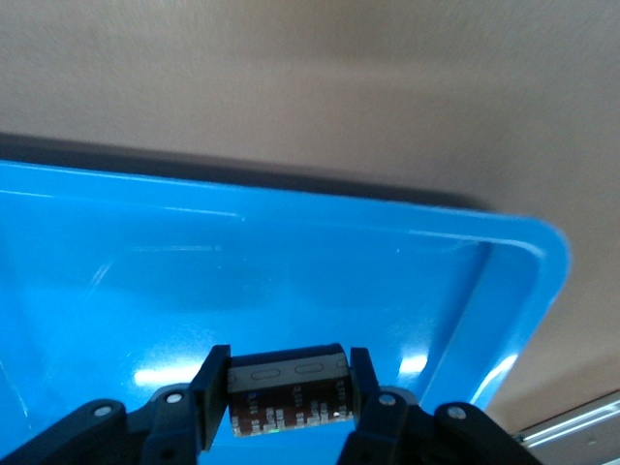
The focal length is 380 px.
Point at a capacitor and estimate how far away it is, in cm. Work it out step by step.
Pixel: (285, 389)
Edges: (284, 351), (294, 428)
Apparent span = √((294 - 284)² + (428 - 351)²) = 78 px
Physical span ≈ 2.9 cm
Distance = focal length · physical span / apparent span = 380 · 2.9 / 78 = 14.1 cm
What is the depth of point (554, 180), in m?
0.190
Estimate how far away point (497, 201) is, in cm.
19.5
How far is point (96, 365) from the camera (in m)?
0.244
